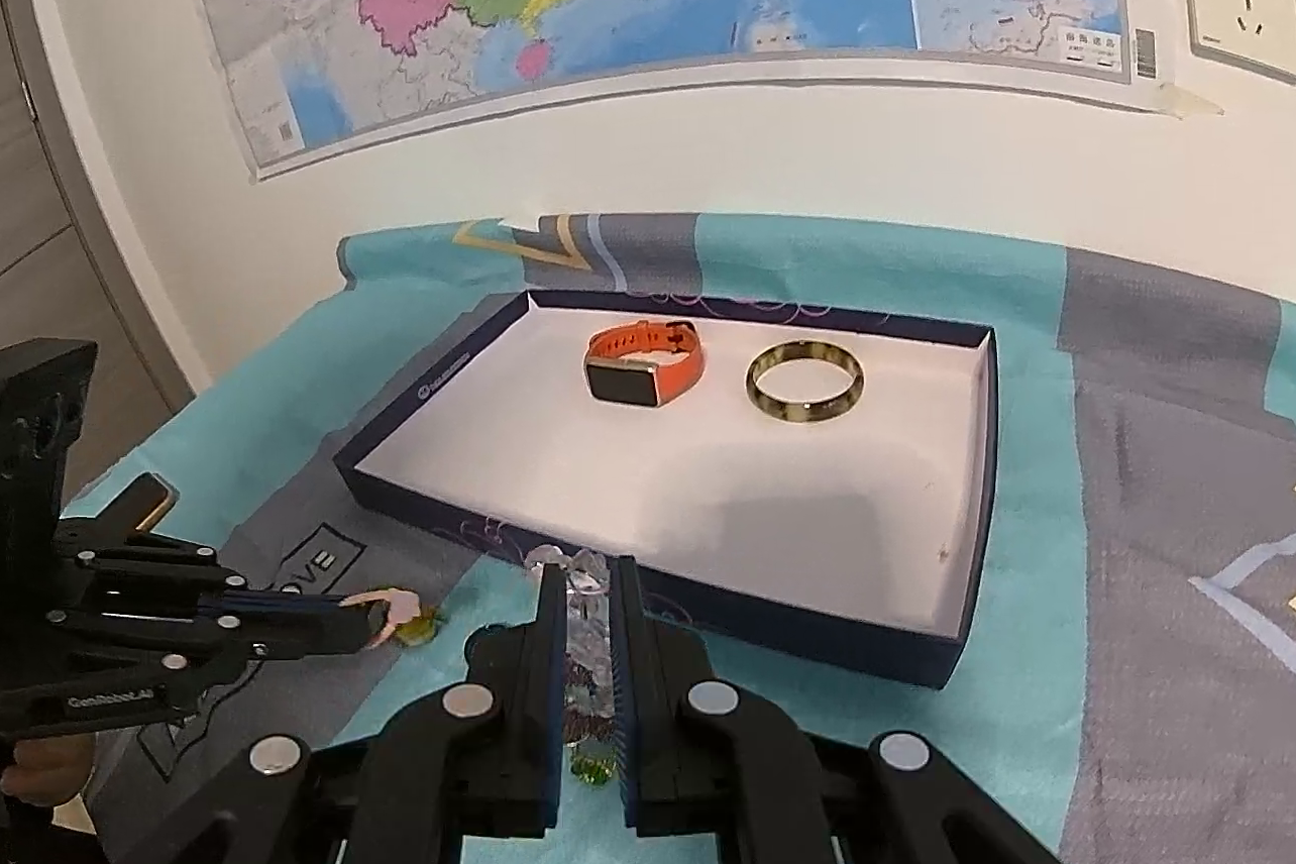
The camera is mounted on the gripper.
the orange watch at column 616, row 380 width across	6.4 cm
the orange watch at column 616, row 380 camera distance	32.5 cm
